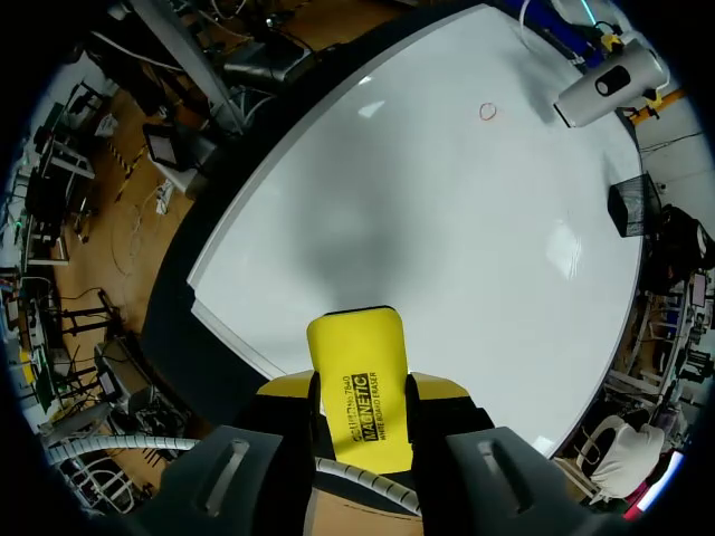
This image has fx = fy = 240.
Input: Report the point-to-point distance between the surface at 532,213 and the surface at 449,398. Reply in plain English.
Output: Close to 0.232 m.
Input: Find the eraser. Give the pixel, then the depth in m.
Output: 355,370, 0.098 m
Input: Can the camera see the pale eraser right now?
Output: No
